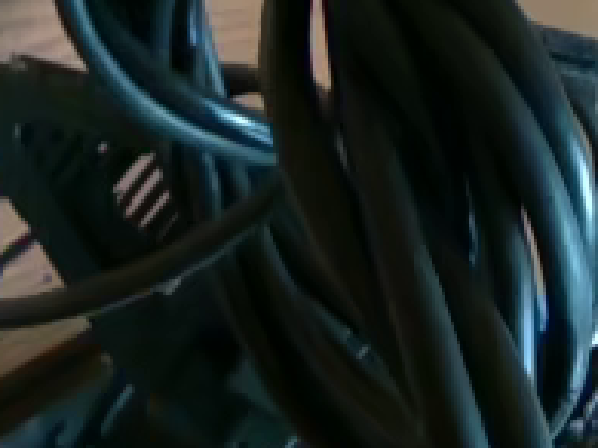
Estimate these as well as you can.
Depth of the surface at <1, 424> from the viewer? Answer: ~16.1 in
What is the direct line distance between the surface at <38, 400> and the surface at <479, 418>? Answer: ~14.4 in
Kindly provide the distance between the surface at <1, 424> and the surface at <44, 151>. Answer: ~7.4 in
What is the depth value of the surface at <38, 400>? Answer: ~16.8 in
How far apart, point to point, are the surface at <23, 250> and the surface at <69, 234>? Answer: ~6.5 in
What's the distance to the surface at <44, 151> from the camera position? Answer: ~9.8 in
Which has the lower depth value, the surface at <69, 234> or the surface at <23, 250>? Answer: the surface at <69, 234>
